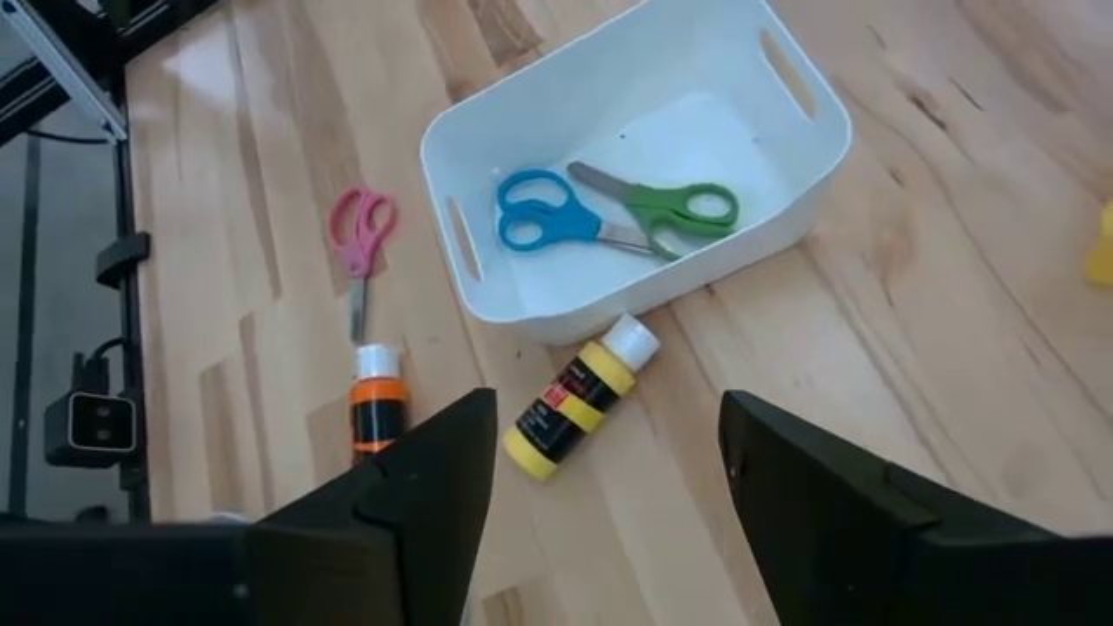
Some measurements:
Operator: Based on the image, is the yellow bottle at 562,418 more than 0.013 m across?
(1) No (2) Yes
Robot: 2
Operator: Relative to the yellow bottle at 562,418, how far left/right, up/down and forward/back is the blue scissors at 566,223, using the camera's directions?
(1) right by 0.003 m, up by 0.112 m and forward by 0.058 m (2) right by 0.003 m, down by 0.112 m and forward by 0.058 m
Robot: 1
